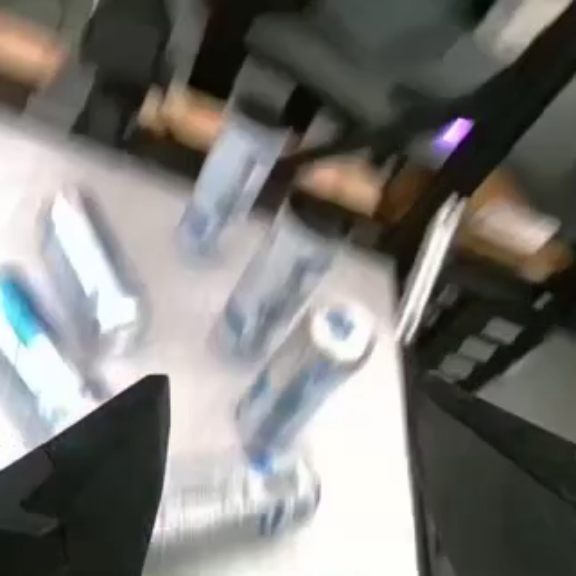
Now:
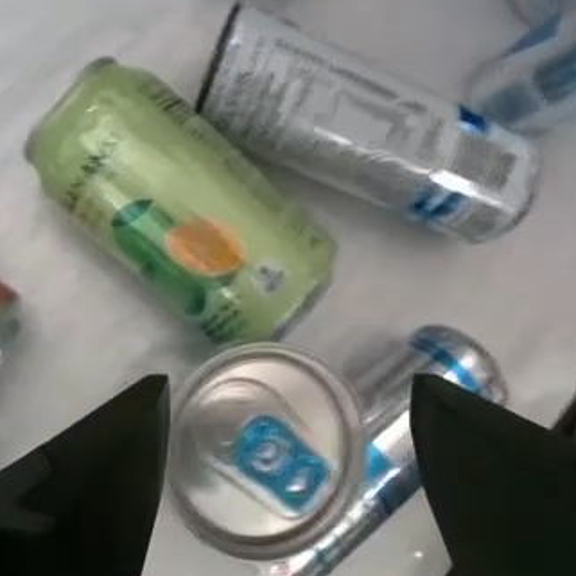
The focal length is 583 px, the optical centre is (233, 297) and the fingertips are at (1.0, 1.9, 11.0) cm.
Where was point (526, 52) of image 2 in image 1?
[263, 397]
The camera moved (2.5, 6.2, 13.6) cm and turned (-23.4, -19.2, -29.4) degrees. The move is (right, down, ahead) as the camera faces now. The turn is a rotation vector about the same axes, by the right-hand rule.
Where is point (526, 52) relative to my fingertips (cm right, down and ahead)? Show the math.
Match in image 1: (263, 397)
Lens distortion: small
Without the rotation = (263, 397) rotated by (23.4, 19.2, 29.4) degrees = (470, 218)
Shift in y = 218 - 52 = 166 px
Pixels from centre = 218 - 297 = -79 px
Depth = (focal length · move down - pixels from centre · move ahead) / shift = (583 · 6.2 - (-79) · 13.6) / 166 = (3614.6 - (-1074.4)) / 166 = 4689 / 166 = 28.2 cm
Right of the camera ≈ 14.4 cm
Down from the camera ≈ -12.0 cm
From the fingertips = (right, down, depth) - fingertips = (14.4, -12.0, 28.2) - (1.0, 1.9, 11.0) = (13.4, -13.9, 17.2) cm
Would closing now pinch that exact spot? no
